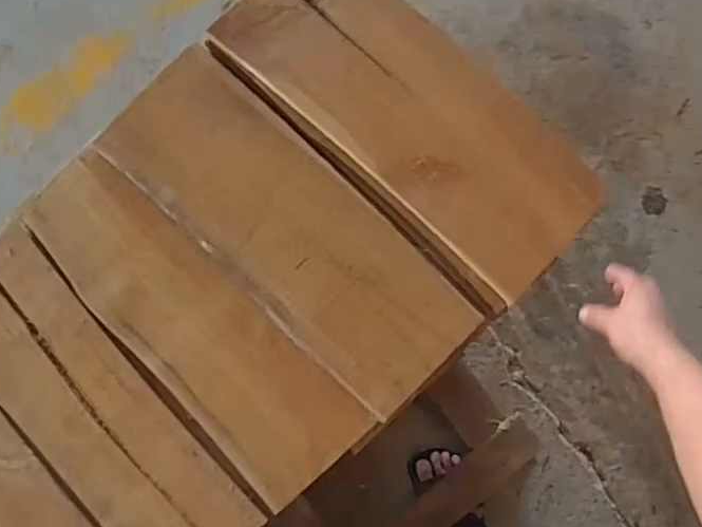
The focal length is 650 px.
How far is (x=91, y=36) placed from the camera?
4.354 feet

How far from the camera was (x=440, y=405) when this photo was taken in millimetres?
1136

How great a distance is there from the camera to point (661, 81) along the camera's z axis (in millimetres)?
1296

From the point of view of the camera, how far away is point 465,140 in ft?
2.530

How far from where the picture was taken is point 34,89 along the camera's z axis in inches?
52.16

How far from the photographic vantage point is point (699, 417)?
46.4 cm

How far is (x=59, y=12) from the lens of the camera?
134.1 centimetres

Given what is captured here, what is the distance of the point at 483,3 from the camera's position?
1.305m
